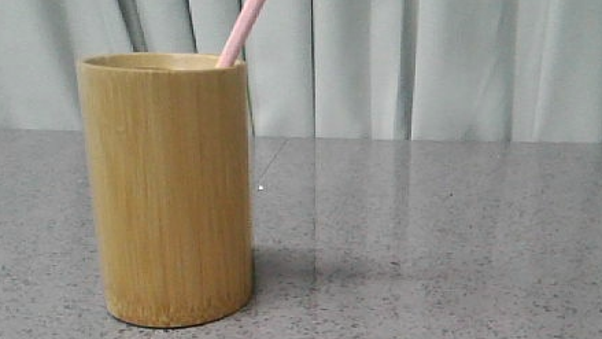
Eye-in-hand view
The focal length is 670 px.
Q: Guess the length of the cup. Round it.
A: 15 cm
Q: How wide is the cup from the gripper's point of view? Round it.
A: 8 cm
